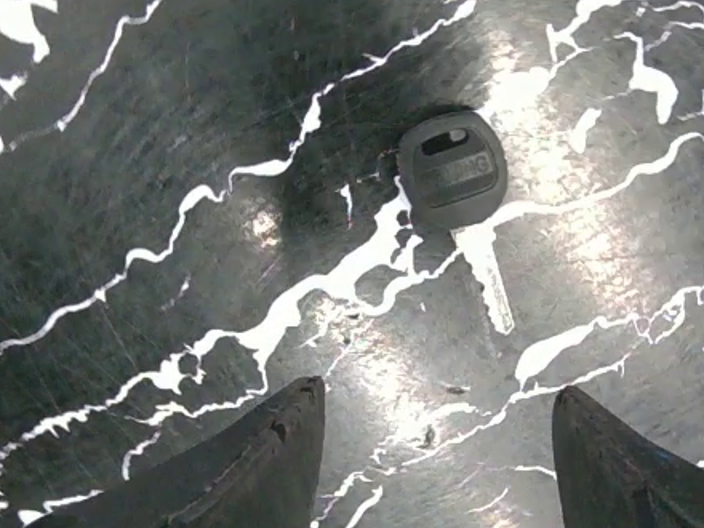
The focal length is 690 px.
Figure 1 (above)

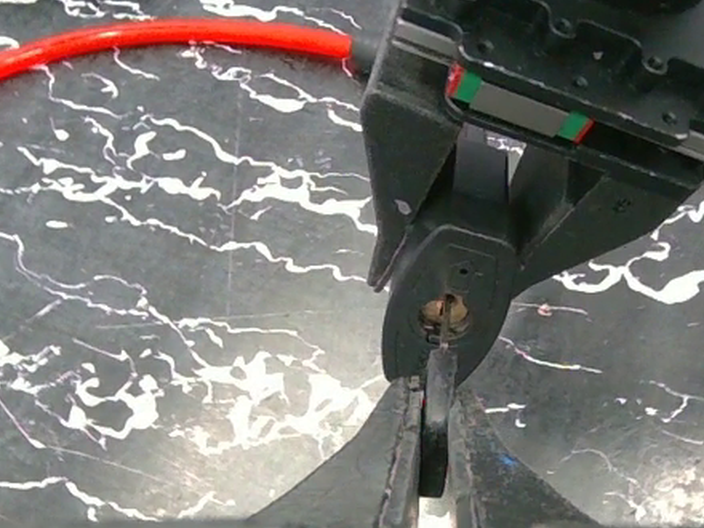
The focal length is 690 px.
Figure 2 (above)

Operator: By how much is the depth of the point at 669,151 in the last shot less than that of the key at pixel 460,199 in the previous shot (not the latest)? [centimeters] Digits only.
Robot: 3.1
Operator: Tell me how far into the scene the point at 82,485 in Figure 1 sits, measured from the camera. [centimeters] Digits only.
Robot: 21.7
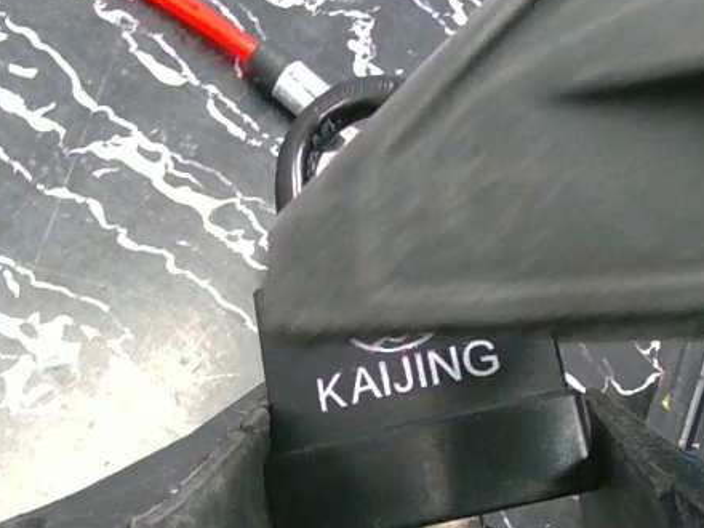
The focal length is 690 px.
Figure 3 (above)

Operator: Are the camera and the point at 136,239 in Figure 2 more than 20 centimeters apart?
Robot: yes
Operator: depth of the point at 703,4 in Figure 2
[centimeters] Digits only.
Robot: 14.4
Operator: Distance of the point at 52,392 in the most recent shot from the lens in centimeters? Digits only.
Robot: 29.4
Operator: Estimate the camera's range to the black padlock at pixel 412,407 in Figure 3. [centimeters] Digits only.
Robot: 11.2
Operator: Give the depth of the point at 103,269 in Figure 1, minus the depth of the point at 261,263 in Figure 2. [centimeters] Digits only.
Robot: -15.8
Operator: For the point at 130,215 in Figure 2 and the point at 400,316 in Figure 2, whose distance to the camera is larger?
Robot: point at 130,215 in Figure 2
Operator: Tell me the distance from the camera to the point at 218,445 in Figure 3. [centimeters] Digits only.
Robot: 10.6
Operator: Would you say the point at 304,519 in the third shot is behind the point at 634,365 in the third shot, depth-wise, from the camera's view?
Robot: no
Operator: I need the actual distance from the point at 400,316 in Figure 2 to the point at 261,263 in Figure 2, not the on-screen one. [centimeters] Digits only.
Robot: 17.9
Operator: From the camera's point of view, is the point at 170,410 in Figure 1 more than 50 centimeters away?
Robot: no
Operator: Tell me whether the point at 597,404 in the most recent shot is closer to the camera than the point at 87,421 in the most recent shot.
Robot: yes
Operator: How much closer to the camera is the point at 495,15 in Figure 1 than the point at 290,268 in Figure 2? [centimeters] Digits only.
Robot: 18.1
